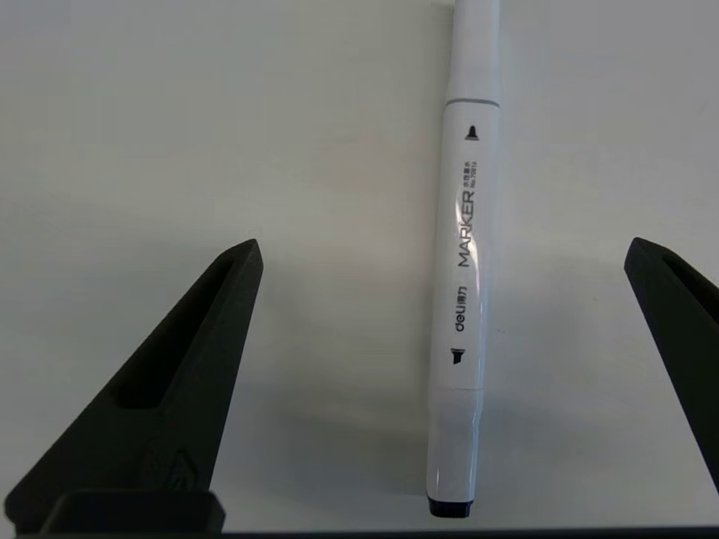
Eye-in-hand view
- the black marker seen at <470, 150> depth value: 0.140 meters
- depth of pixel <73, 312>: 0.160 meters
- pixel <319, 138> distance to camera: 0.157 meters
- distance from camera to pixel <714, 174>: 0.144 meters
